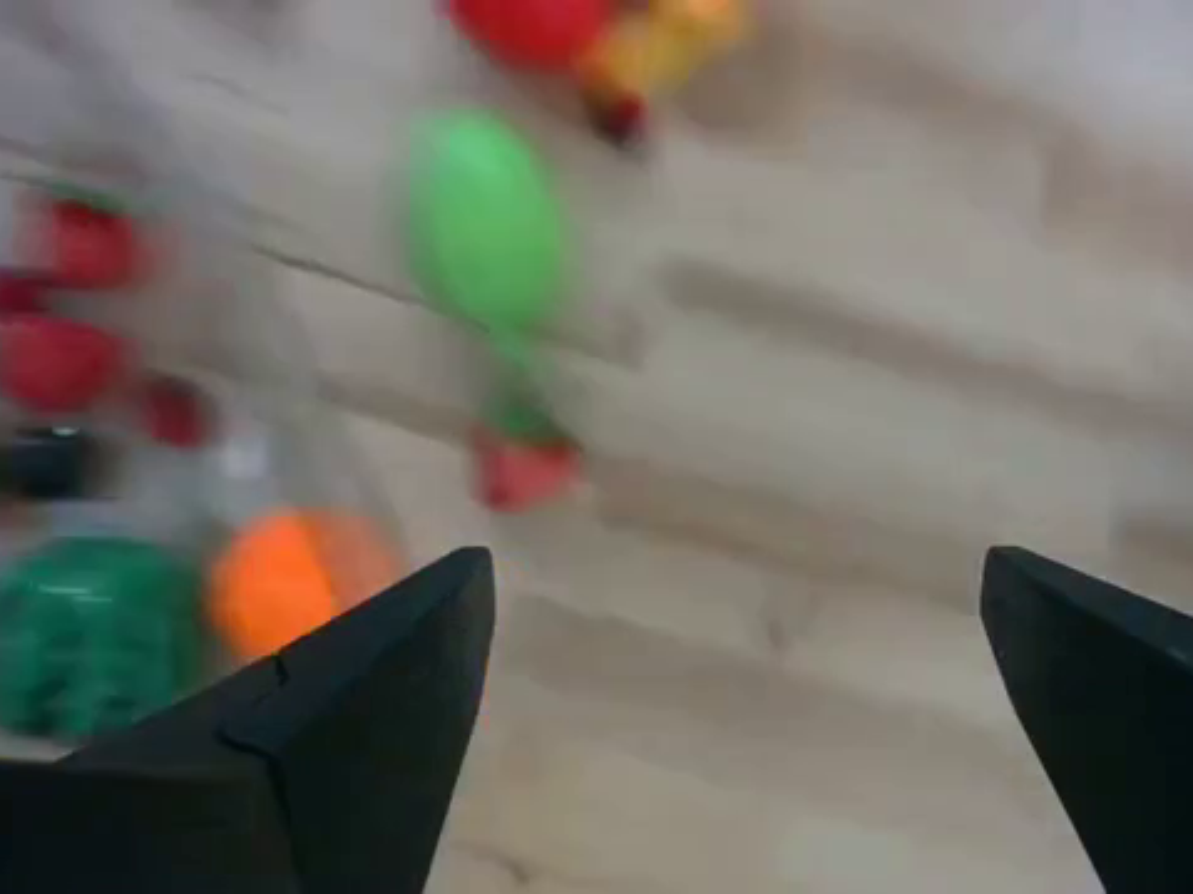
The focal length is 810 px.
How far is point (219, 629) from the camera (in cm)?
25.6
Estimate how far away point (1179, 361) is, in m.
0.30
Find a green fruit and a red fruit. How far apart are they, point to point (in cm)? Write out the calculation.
Green fruit: at (485, 239), depth ~ 25.0 cm
Red fruit: at (55, 361), depth ~ 25.6 cm
Difference across the image ~ 14.4 cm
Depth difference = 25.6 - 25.0 = 0.6 cm
Straight-line distance = sqrt(difference across the image**2 + depth difference**2) = sqrt(14.4**2 + 0.6**2) = 14.4 cm
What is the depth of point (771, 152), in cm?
30.1
